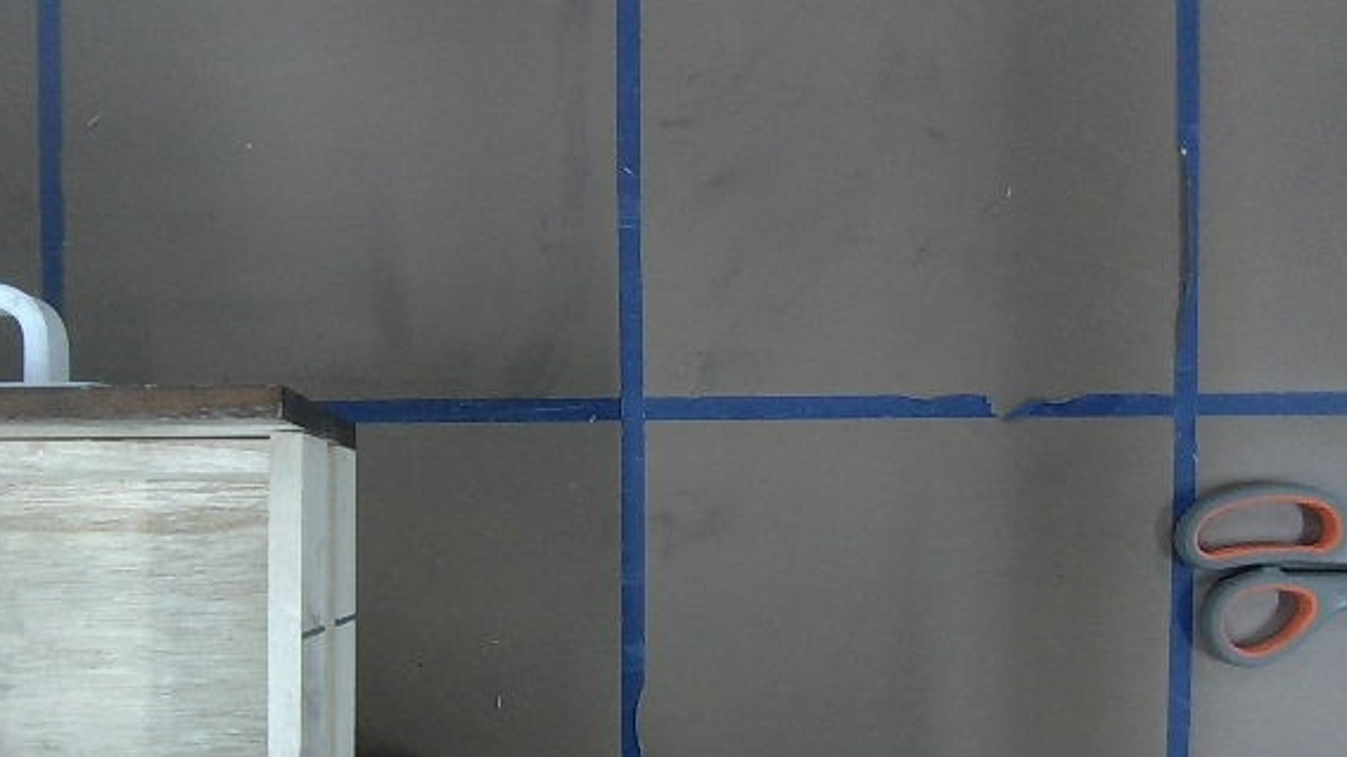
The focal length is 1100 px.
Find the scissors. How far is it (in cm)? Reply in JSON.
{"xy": [1319, 575], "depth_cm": 47.1}
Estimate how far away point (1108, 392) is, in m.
0.468
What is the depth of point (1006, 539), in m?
0.471
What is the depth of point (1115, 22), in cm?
45.9
